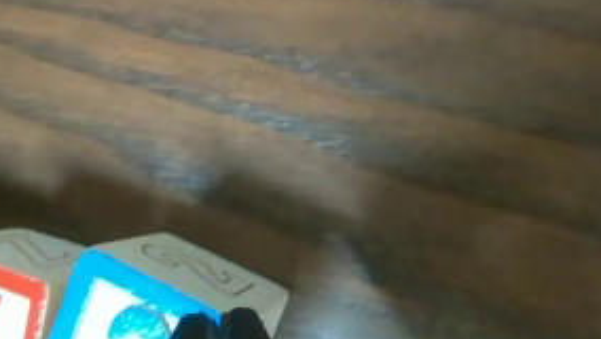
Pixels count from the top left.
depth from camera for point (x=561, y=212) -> 0.122 meters.
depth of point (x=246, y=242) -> 0.135 meters.
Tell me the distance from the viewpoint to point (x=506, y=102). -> 0.124 meters.
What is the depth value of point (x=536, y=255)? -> 0.123 meters.
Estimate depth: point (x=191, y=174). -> 0.138 meters.
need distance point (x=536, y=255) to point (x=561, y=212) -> 0.008 meters.
